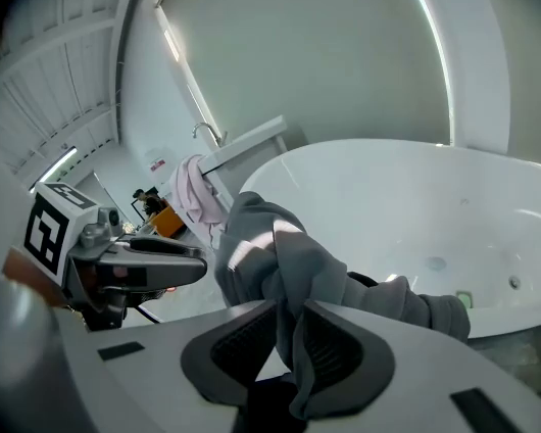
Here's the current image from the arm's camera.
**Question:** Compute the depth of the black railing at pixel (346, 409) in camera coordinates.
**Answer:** I'd need a view that shows the black railing, and this one doesn't.

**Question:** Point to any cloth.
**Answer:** (268, 246)

